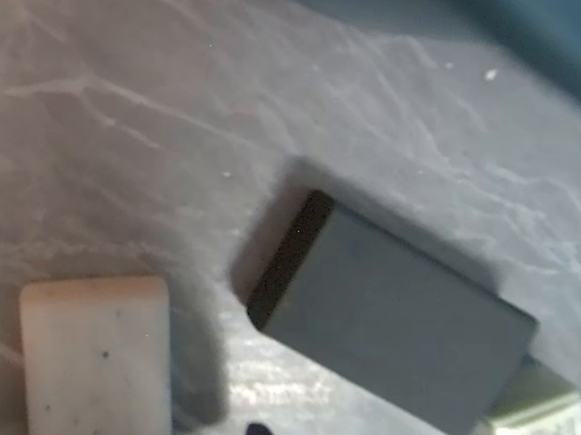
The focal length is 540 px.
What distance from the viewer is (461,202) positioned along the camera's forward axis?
11.6cm

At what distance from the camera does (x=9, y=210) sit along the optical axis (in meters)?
0.085

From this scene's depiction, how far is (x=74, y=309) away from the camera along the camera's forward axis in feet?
0.276

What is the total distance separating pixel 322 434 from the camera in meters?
0.119

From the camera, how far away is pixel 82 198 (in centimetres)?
8.9

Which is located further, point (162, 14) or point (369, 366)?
point (369, 366)

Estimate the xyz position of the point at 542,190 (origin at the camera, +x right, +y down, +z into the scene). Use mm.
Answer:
(44, -6, 121)

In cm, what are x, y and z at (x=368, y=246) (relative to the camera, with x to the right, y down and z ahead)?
(1.1, 0.4, 10.0)

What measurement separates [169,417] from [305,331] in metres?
0.027

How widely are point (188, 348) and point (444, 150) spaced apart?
0.058m

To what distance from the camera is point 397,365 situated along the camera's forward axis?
0.356ft

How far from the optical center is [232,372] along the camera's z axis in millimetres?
109

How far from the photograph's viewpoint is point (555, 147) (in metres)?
0.120

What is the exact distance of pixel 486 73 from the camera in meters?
0.111

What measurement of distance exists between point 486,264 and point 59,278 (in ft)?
0.264

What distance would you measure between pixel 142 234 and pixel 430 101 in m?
0.056

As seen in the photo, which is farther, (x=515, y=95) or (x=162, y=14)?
(x=515, y=95)

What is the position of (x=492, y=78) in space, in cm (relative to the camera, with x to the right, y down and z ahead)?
(3.4, -2.4, 11.1)

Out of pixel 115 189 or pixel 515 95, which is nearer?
pixel 115 189

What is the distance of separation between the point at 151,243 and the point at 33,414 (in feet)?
0.110

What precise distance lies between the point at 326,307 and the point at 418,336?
0.018 meters
